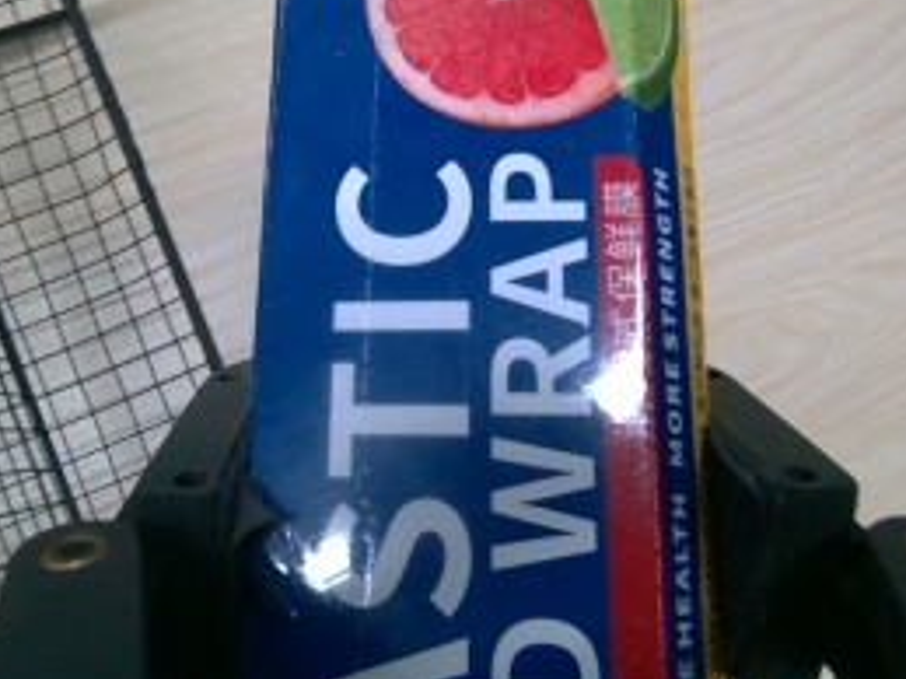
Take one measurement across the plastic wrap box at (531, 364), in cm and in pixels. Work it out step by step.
True size ~ 4.7 cm
Edge pixels: (257, 364), (701, 364)
Size in the image = 701 - 257 = 444 px
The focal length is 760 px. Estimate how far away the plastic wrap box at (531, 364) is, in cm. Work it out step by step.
Depth = focal length * true size / size in the image = 760 * 4.7 / 444 = 8.0 cm
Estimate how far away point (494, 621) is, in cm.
7.4
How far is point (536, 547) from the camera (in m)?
0.076
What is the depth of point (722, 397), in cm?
8.9
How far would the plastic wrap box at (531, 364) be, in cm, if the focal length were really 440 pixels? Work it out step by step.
Depth = focal length * true size / size in the image = 440 * 4.7 / 444 = 4.7 cm
